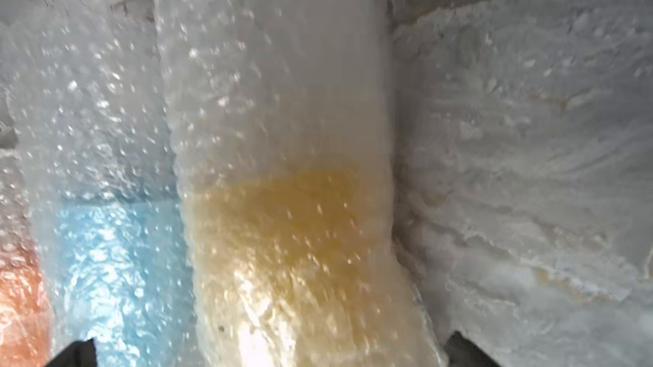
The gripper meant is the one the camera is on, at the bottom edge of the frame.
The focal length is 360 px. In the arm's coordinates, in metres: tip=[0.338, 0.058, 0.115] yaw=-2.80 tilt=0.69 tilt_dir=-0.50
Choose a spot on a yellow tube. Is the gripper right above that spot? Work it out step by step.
Yellow tube: at (294, 289)
Going straight down, the gripper lands at: (323, 321)
Gap right in the image ≈ -0.010 m
Gap up in the image ≈ 0.009 m
Image right, in the arm's axes = (cos(yaw), sin(yaw)) = (cos(-2.80), sin(-2.80)) = (-0.942, -0.335)
Image up, in the arm's axes = (-sin(yaw), cos(yaw)) = (0.335, -0.942)
Move = gap right * image right + gap up * image up = -0.010 * (-0.942, -0.335) + 0.009 * (0.335, -0.942) = (0.012, -0.005) m
Goal = tip + move = (0.338, 0.058) + (0.012, -0.005) = (0.350, 0.053) m
Length of the move = sqrt(0.012^2 + (-0.005)^2) = 0.013 m
Lined up (within 0.02 m)? 0.013 < 0.02, so yes
